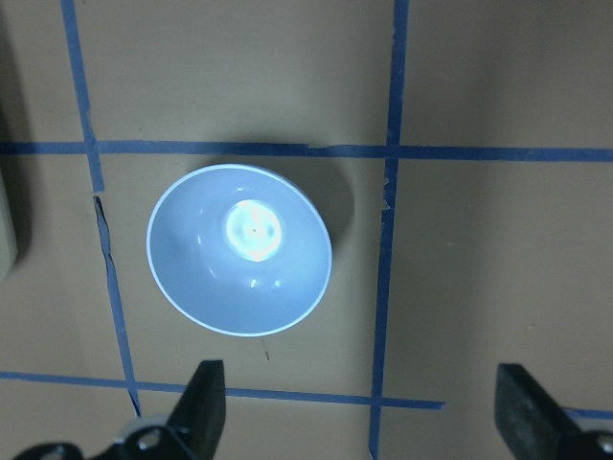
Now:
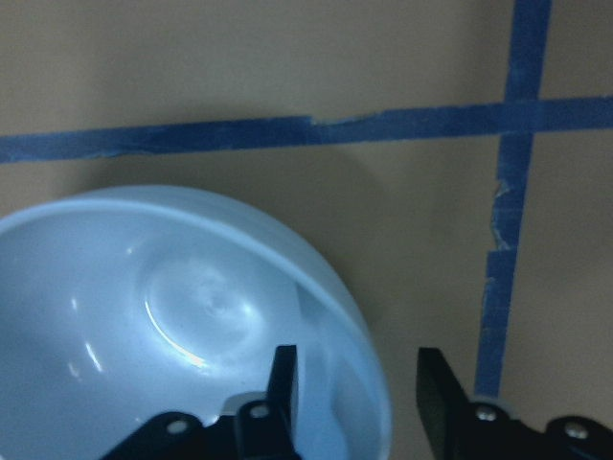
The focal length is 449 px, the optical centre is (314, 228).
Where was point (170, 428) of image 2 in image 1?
on the gripper
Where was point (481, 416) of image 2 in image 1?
on the gripper
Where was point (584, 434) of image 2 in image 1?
on the gripper
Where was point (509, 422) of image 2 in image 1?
on the gripper
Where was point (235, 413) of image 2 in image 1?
on the gripper
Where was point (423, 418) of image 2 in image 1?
on the gripper
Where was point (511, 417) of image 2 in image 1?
on the gripper
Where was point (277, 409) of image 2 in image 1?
on the gripper
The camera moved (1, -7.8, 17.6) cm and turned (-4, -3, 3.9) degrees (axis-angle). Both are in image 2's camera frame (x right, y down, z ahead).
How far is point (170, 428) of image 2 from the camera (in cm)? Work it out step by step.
Match in image 1: it moves with the camera, so can't triangulate
Depth by eye ≈ 9.9 cm
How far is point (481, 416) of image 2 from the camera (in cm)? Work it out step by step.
Match in image 1: it moves with the camera, so can't triangulate
Depth by eye ≈ 10.5 cm
